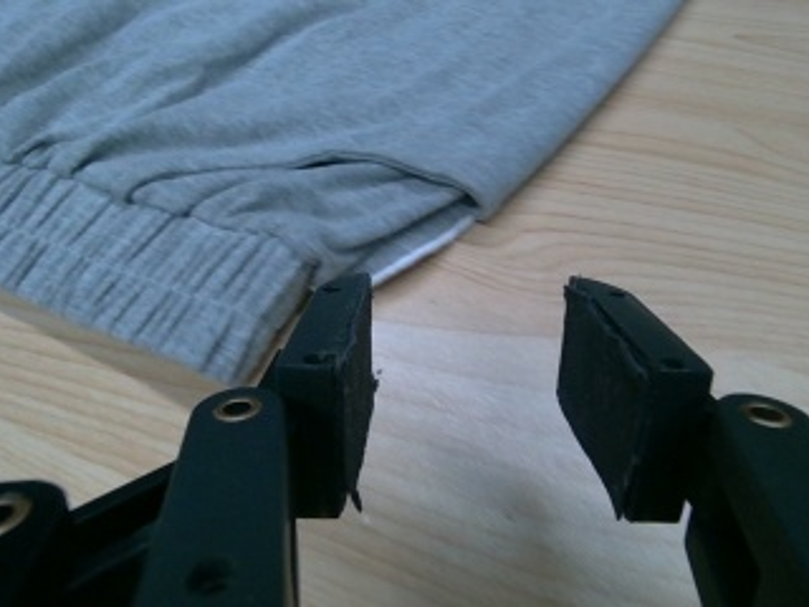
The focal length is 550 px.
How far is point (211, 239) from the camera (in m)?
0.15
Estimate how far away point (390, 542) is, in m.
0.12
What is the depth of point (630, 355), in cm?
7.9
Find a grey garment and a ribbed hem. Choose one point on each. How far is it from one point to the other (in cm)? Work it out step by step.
Grey garment: at (170, 158), depth: about 17.2 cm
Ribbed hem: at (188, 287), depth: about 15.0 cm
Offset in the image plane: about 4.4 cm
Depth offset = 17.2 - 15.0 = 2.2 cm
Distance = sqrt(offset in the image plane^2 + depth offset^2) = sqrt(4.4^2 + 2.2^2) = 4.9 cm
